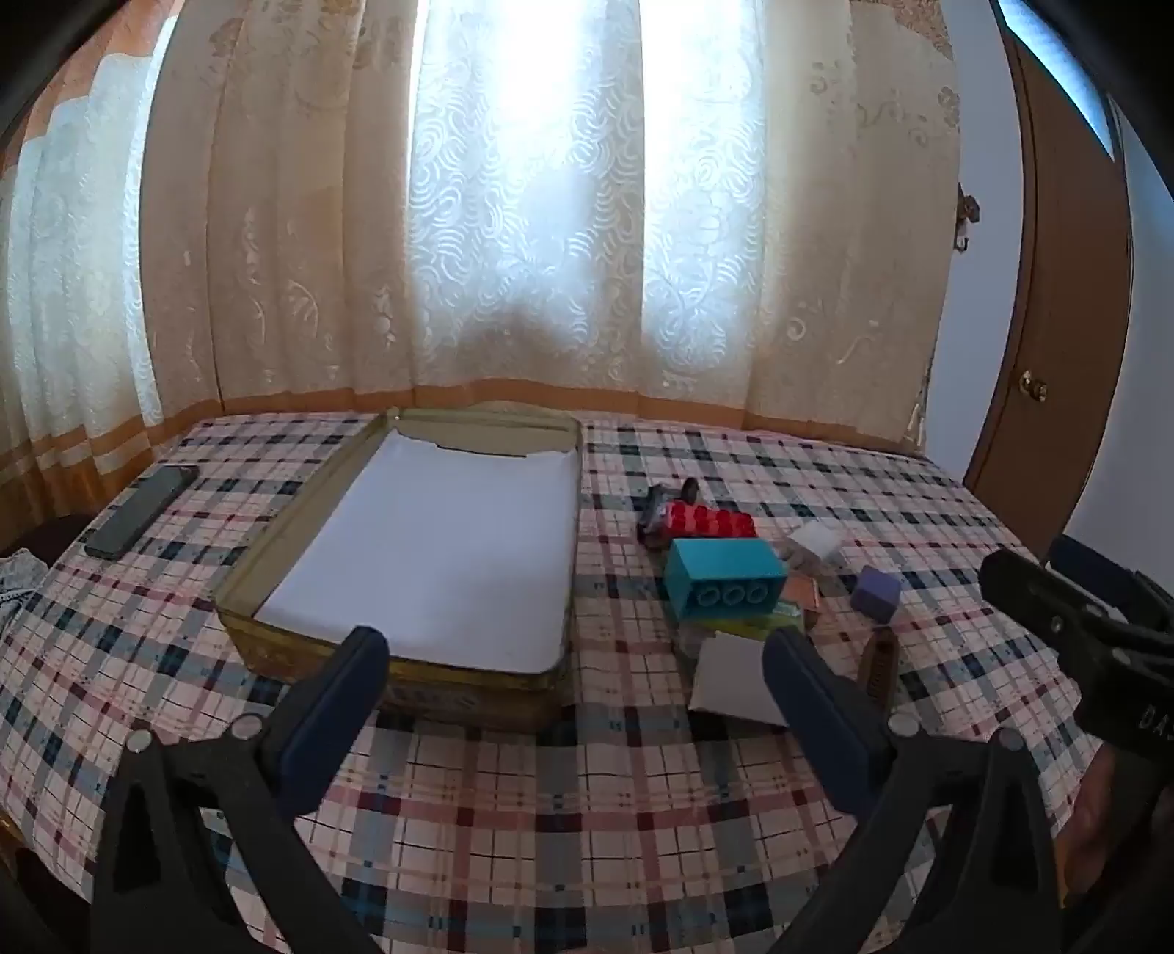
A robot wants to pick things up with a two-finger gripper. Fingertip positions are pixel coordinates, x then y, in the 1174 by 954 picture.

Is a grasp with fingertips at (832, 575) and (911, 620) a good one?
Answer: Yes

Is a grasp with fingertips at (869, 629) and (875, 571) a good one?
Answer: Yes

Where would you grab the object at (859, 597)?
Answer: [[842, 582], [903, 613]]

